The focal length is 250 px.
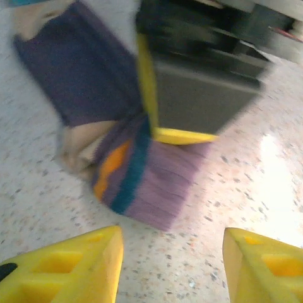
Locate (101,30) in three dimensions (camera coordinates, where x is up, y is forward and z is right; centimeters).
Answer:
(10.5, 21.5, -4.3)

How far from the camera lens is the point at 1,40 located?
0.764 ft

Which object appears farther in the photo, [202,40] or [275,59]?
[275,59]

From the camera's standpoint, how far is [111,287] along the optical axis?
0.082 metres

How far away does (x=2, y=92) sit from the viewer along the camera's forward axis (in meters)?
0.211

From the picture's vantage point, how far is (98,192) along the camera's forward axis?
147mm

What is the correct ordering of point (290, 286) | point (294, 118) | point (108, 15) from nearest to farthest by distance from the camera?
point (290, 286) → point (294, 118) → point (108, 15)

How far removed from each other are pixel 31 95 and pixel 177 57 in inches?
5.96

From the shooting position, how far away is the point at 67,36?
8.46 inches

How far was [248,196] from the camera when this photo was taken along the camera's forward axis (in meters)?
0.167

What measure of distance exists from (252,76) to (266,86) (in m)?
0.094

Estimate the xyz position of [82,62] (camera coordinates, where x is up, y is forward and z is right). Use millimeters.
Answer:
(74, 207, -56)

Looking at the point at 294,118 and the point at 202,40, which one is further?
the point at 294,118

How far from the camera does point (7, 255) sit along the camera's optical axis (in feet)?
0.536

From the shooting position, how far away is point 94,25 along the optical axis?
8.55 inches

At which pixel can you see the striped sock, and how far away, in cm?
(150, 180), 14.0 cm

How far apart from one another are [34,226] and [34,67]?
0.128 m

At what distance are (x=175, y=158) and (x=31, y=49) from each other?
16.1 cm
